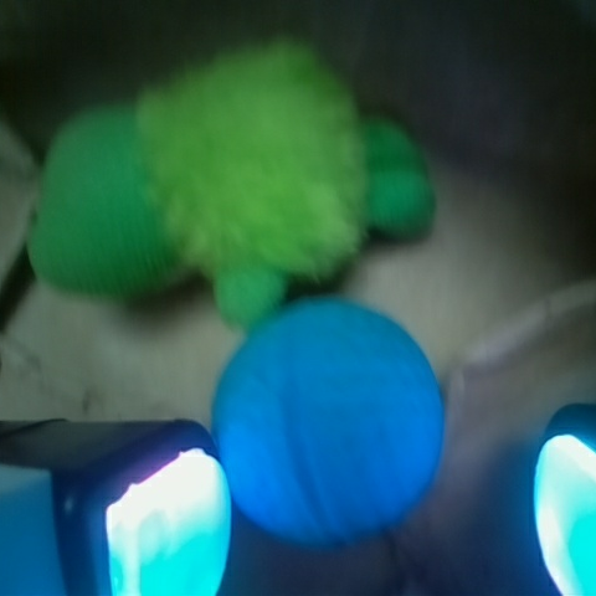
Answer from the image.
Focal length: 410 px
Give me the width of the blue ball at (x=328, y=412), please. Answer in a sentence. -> I'd put it at 0.035m.
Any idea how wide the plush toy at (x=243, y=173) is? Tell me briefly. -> Roughly 0.044m.
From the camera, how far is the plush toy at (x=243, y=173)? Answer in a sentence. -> The camera is 0.063m from the plush toy at (x=243, y=173).
